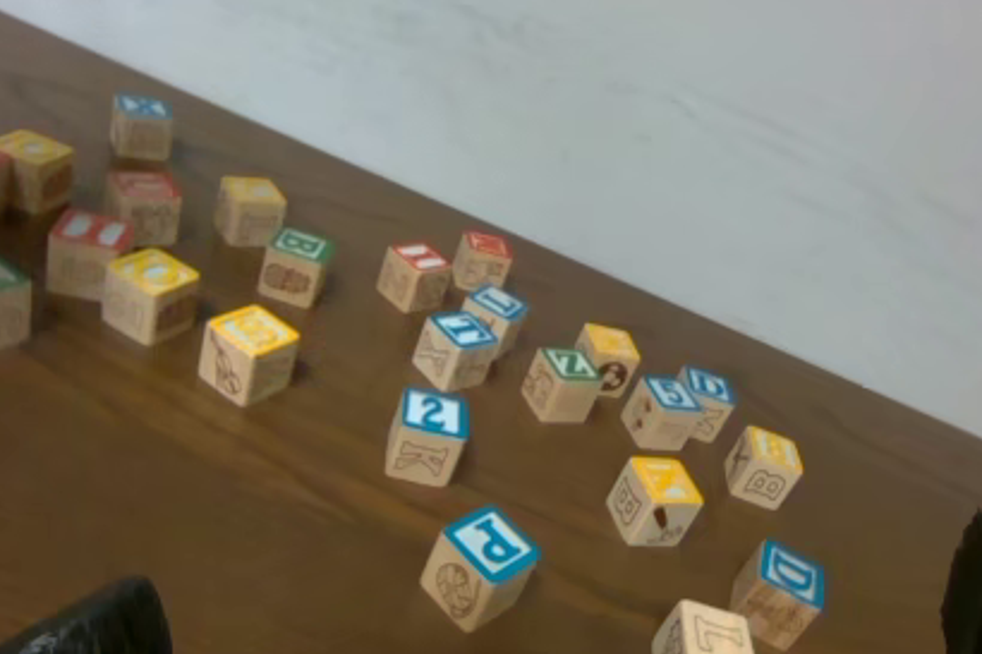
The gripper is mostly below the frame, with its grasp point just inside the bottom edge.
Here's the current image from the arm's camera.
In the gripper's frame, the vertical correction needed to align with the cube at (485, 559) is 5 inches down.
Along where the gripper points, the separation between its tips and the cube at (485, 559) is 6 inches.
